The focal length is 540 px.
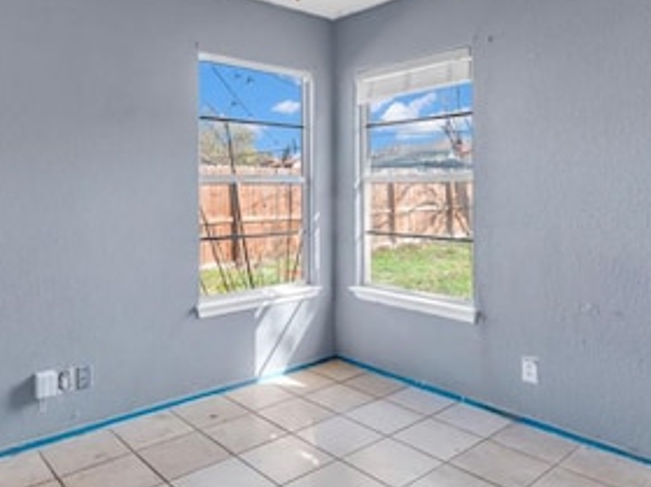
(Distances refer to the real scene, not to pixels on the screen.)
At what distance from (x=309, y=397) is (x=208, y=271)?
0.99 meters

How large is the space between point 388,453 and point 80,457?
148 centimetres

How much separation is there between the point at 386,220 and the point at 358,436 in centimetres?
150

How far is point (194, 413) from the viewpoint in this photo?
10.3ft

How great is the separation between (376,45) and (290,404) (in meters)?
2.39

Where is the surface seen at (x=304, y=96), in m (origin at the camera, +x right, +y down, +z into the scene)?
(-0.16, -1.09, 3.82)

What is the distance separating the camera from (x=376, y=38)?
3.58 metres

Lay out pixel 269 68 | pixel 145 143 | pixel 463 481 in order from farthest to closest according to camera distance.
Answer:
pixel 269 68 → pixel 145 143 → pixel 463 481

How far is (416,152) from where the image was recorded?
11.7 feet

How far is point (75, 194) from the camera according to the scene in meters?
2.74

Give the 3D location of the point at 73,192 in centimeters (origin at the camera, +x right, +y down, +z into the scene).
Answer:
(-132, -28, 273)

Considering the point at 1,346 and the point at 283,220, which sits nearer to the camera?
the point at 1,346

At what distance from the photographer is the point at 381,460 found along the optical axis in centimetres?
268

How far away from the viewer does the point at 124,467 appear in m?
2.57

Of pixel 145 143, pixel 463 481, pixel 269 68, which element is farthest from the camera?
pixel 269 68

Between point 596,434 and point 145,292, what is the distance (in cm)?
245

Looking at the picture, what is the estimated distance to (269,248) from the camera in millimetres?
3788

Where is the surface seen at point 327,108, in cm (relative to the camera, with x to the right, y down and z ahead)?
(1, -101, 386)

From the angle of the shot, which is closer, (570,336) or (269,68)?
(570,336)

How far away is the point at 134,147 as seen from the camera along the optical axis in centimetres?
294

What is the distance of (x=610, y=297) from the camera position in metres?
2.71

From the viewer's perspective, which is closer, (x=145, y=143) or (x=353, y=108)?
(x=145, y=143)

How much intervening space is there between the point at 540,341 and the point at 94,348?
2367 millimetres
